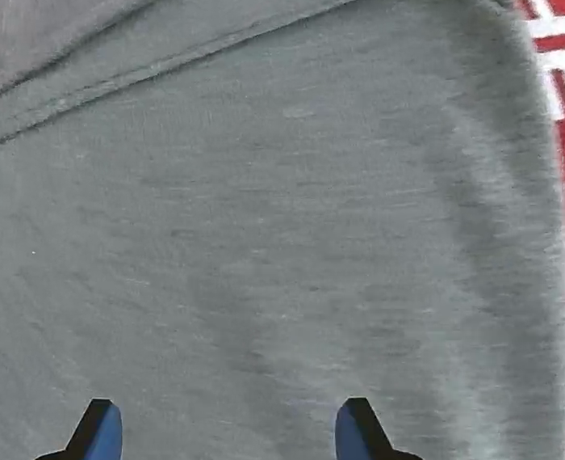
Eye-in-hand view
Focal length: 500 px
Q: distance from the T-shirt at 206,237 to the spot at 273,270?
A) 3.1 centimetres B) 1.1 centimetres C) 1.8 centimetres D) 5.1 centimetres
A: A
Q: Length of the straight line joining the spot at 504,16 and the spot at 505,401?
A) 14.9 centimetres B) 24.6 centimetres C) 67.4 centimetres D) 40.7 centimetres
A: A
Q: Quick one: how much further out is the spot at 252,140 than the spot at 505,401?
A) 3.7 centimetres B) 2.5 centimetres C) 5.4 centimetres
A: A
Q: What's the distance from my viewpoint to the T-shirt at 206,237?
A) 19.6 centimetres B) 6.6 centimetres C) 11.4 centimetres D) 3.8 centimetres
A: A
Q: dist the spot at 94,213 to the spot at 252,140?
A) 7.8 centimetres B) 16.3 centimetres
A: A
